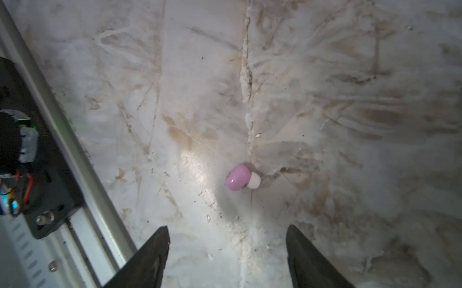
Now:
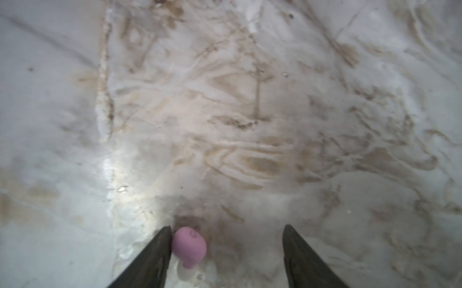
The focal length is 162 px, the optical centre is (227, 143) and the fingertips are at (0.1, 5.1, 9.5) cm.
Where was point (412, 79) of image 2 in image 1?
out of view
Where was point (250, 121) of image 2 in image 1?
[368, 76]
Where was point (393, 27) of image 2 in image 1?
out of view
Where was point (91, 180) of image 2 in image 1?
[237, 128]
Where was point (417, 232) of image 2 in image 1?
out of view
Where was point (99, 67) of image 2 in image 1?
[242, 49]
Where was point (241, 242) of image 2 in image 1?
[359, 185]
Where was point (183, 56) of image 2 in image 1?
[304, 29]
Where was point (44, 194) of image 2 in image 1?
[210, 137]
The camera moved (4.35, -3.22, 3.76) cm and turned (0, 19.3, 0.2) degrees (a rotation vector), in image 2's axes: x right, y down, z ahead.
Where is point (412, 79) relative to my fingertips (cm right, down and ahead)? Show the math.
Same point in image 1: out of view, so can't triangulate
Depth ≈ 12.5 cm
Right of the camera ≈ 14.3 cm
Down from the camera ≈ -4.6 cm
Offset = (right, down, depth) − fingertips = (14.3, -4.6, 12.5) − (0.1, 5.1, 9.5) = (14.2, -9.7, 3.0) cm
Between the fingers? no
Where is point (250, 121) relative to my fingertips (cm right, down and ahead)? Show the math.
Same point in image 1: (368, 76)
Lens distortion: small
With the camera's turn undone = (368, 76) rotated by (0, -19.3, -0.2) degrees = (291, 88)
Shift in x = 291 − 250 = 41 px
Pixels from centre = 291 − 227 = 64 px
Depth = (focal length × move right − pixels from centre × move ahead) / shift = (162 × 4.35 − 64 × 3.76) / 41 = (704.7 − 240.64) / 41 = 464.06 / 41 = 11.3 cm
Right of the camera = (x − centre x) × depth / focal length = (250 − 227) × 11.3 / 162 = 1.6 cm
Down from the camera = (y − centre y) × depth / focal length = (121 − 143) × 11.3 / 162 = -1.5 cm
Offset = (right, down, depth) − fingertips = (1.6, -1.5, 11.3) − (0.1, 5.1, 9.5) = (1.5, -6.6, 1.8) cm
Between the fingers? no
